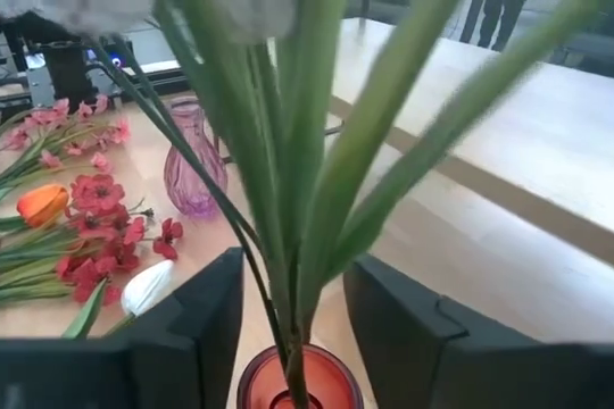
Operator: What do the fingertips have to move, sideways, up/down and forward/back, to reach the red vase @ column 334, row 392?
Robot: 1.5 centimeters to the right / 5.2 centimeters down / 0.1 centimeters forward
